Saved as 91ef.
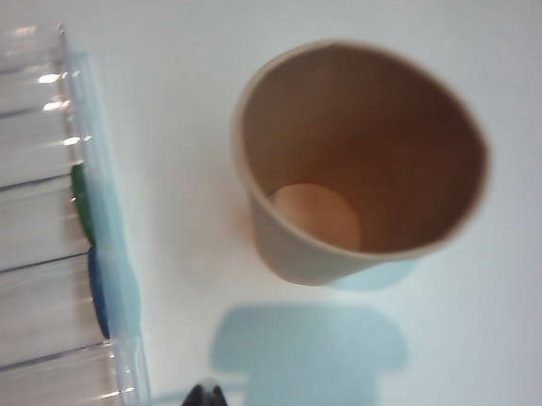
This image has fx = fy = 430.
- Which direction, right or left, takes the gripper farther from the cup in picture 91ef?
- Left
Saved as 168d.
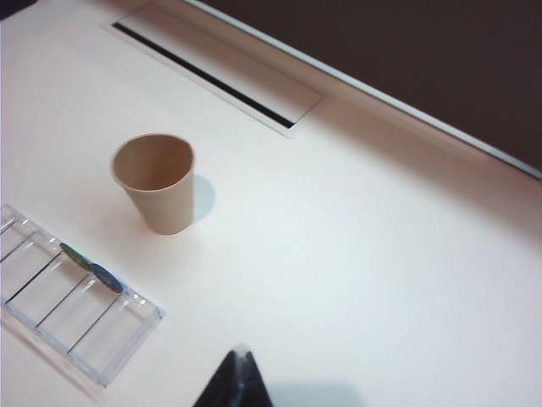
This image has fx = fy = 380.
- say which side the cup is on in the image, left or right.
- Left
